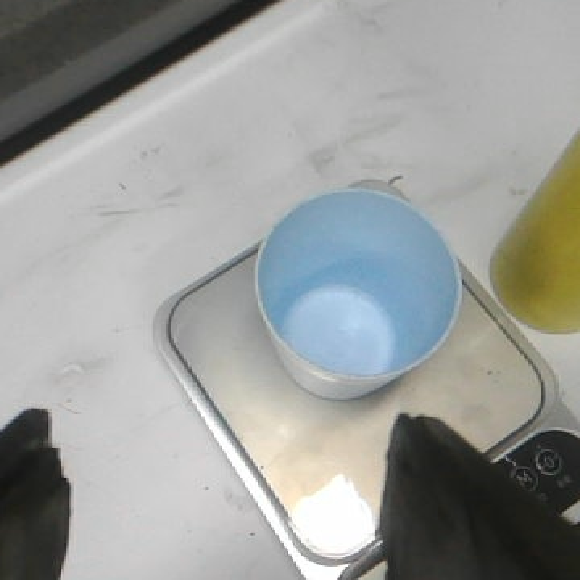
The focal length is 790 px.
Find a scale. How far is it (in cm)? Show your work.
Pixel: (308, 453)
Opposite edges: (259, 505), (522, 336)
Apparent size = sqrt((522 - 259)^2 + (505 - 336)^2) = 313 px
True size: about 14.3 cm
Distance from the camera = focal length * true size / apparent size = 790 * 14.3 / 313 = 36.1 cm
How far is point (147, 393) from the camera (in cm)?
40.1
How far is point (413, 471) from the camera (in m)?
0.106
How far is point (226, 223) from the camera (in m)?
0.432
